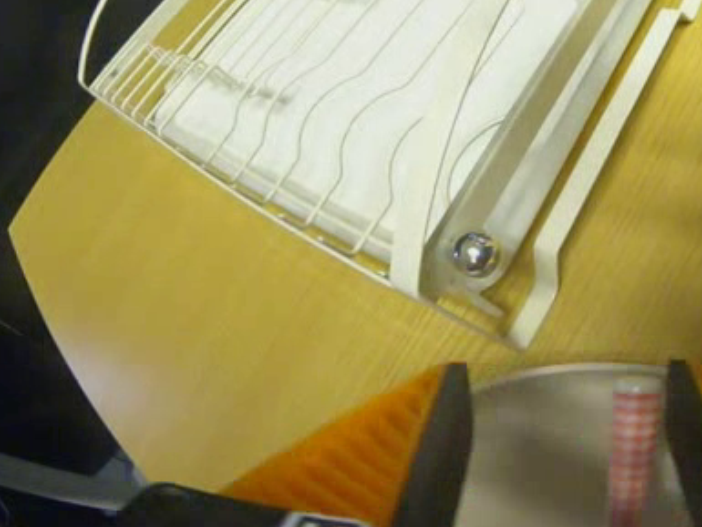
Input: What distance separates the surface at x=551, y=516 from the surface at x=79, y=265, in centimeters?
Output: approx. 45.7 cm
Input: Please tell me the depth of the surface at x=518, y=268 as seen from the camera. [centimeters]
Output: approx. 25.0 cm
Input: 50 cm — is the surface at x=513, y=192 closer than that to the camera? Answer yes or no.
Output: yes
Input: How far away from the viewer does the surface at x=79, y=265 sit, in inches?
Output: approx. 20.1 in
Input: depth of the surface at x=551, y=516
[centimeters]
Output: approx. 19.2 cm
